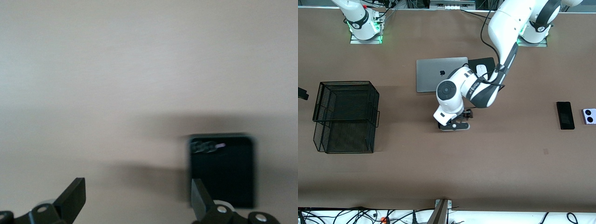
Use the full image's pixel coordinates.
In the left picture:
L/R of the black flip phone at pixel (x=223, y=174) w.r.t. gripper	Right
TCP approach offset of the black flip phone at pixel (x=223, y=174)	22 mm
